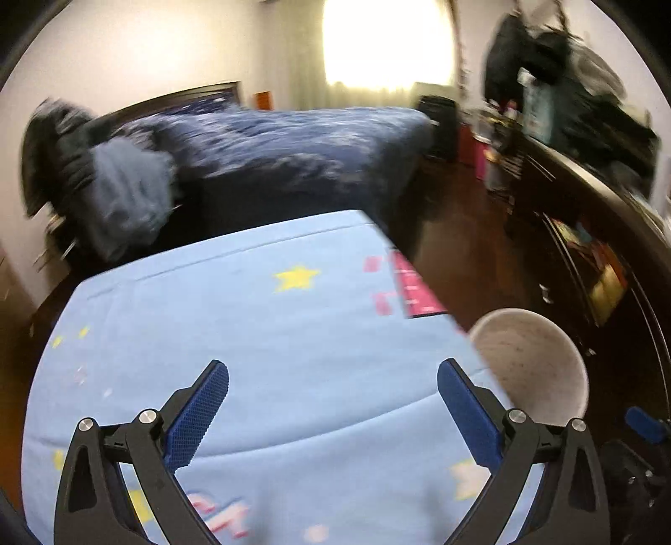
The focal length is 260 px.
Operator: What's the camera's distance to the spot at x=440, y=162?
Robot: about 92.2 inches
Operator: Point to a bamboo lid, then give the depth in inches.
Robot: This photo doesn't show any bamboo lid.
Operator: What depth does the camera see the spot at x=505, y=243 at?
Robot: about 47.0 inches
